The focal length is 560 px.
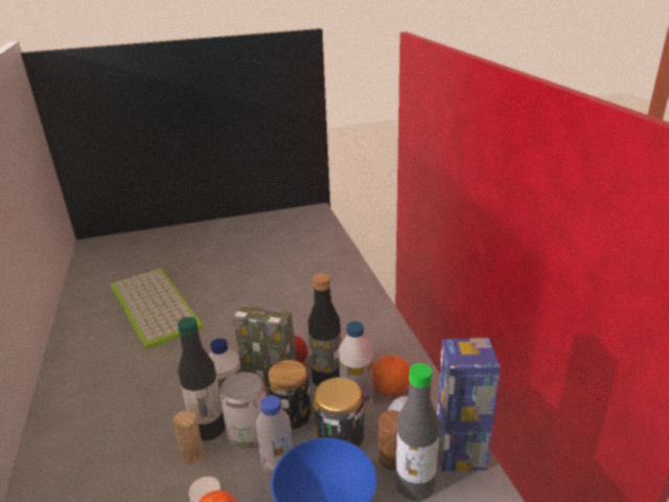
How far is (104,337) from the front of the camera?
4.079 ft

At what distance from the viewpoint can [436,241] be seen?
1.645m

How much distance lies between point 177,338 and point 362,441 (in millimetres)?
498

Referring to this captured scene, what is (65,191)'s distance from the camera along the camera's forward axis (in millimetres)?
1591

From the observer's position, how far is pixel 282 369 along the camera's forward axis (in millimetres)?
968

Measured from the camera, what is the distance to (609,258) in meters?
0.943

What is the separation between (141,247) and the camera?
1.608 metres

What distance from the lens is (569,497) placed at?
1.182 meters

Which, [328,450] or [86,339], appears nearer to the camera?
[328,450]

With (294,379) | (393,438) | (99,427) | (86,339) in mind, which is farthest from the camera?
(86,339)

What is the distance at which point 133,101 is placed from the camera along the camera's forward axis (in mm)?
1529

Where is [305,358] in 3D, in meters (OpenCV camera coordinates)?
(-0.057, 0.214, 1.123)

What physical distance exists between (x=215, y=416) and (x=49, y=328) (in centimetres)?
54.6

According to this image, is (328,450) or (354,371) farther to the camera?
(354,371)

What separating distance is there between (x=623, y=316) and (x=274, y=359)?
0.609 metres

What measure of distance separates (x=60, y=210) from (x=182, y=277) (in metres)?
0.408

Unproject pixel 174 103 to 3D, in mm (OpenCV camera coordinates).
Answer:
(-445, -410, 1559)

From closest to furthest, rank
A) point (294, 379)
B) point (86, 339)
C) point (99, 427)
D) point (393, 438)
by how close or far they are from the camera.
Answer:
point (393, 438), point (294, 379), point (99, 427), point (86, 339)

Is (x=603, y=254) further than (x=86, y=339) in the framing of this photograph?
No

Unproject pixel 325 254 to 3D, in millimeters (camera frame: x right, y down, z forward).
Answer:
(-24, 10, 1530)

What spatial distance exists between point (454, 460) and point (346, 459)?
0.170 meters

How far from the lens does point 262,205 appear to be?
1.773 m

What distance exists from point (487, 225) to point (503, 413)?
480 millimetres
